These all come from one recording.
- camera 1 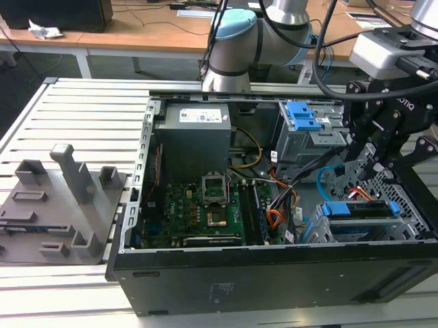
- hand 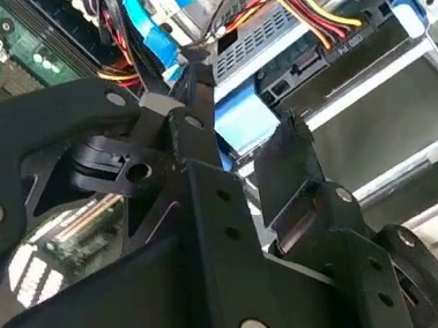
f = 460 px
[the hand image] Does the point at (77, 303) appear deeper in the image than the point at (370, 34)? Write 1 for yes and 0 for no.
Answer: 0
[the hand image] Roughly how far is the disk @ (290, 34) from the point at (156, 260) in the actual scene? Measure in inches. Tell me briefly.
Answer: Best guess: 5.9 inches.
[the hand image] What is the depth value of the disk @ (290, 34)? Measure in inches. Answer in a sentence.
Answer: The disk @ (290, 34) sits about 7.9 inches away.
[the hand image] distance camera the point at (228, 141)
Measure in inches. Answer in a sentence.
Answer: It's roughly 8.7 inches from the lens.
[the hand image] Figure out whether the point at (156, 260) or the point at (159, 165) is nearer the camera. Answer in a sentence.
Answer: It's the point at (156, 260).
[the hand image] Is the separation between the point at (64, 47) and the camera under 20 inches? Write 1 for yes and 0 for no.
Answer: 1
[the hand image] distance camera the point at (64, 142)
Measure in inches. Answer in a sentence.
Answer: It's about 3.5 inches away.
